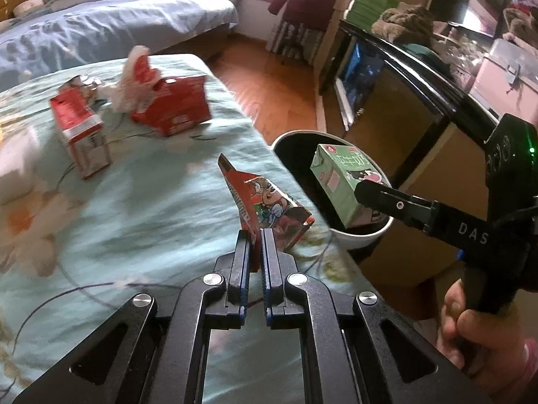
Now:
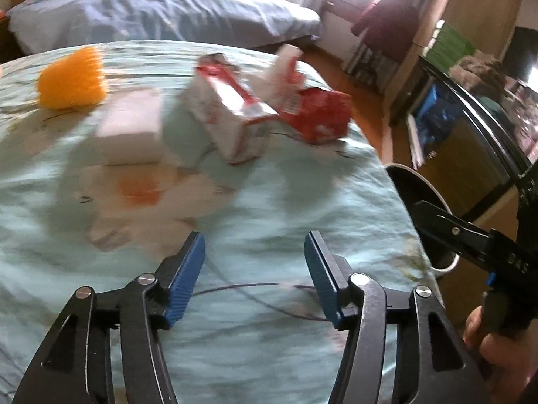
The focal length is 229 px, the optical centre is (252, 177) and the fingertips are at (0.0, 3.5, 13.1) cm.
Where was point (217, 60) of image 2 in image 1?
[73, 84]
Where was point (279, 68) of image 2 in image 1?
[126, 72]
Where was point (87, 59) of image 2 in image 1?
out of view
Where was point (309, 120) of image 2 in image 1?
[158, 113]
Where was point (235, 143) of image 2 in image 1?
[75, 160]
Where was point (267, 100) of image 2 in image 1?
[120, 107]
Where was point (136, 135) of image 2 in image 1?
[7, 176]
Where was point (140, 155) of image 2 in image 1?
[15, 190]
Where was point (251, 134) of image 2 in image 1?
[87, 147]
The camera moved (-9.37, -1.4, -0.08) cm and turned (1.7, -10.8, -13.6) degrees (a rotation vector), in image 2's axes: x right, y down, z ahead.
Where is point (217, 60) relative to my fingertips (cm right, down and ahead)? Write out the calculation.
Same point in image 1: (73, 84)
Lens distortion: too large to triangulate
Estimated depth ≈ 21.2 cm
Right of the camera ≈ -3.6 cm
Down from the camera ≈ -12.1 cm
Offset = (right, down, depth) − fingertips = (-3.6, -12.1, 21.2) − (0.0, 3.5, 13.1) = (-3.6, -15.6, 8.1) cm
Between the fingers? no
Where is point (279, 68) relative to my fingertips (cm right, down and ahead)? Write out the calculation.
Same point in image 1: (126, 72)
Lens distortion: too large to triangulate
Estimated depth ≈ 22.1 cm
Right of the camera ≈ 2.9 cm
Down from the camera ≈ -11.6 cm
Offset = (right, down, depth) − fingertips = (2.9, -11.6, 22.1) − (0.0, 3.5, 13.1) = (2.9, -15.1, 9.0) cm
Between the fingers? no
